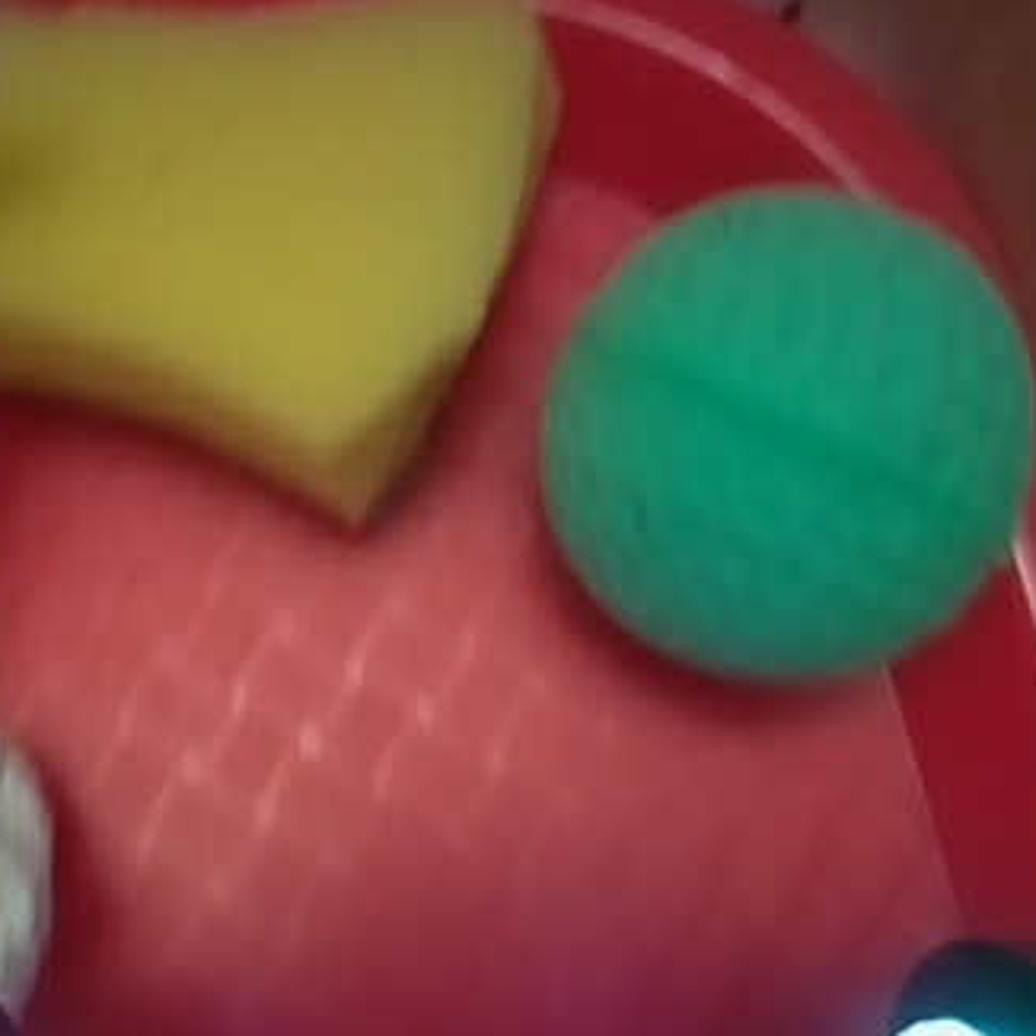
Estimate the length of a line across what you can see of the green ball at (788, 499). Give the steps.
Actual span ≈ 4.2 cm
Edges: (788, 192), (788, 680)
Span in pixels = 680 - 192 = 488 px
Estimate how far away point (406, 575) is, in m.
0.110
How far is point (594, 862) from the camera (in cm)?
10.6
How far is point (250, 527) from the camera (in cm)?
11.0
